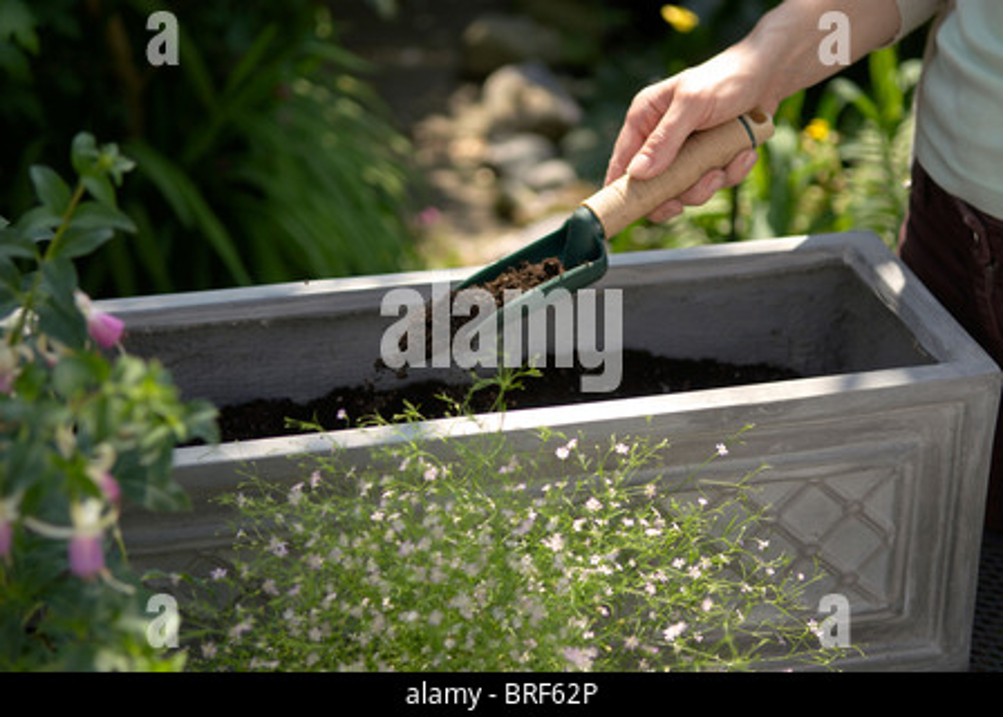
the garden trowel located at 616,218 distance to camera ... 120.4 centimetres
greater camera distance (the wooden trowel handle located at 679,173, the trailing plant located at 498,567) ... the wooden trowel handle
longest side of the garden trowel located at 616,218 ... 27.5 centimetres
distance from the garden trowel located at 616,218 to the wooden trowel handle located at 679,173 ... 5.4 centimetres
